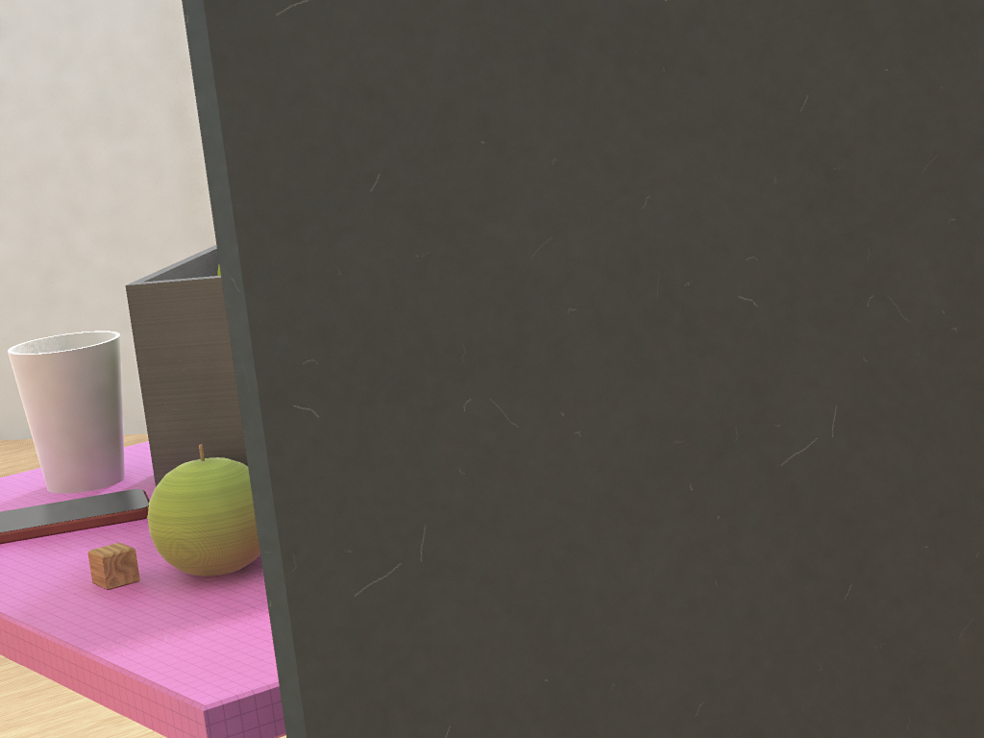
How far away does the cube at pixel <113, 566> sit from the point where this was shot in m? 1.36
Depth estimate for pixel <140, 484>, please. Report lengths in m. 1.64
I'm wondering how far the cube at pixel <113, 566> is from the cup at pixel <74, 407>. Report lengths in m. 0.29
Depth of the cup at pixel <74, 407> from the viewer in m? 1.62
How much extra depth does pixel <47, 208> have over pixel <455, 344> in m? 4.56
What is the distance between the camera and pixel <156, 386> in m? 1.48
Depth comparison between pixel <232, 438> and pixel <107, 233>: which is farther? pixel <107, 233>
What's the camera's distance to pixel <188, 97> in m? 5.41
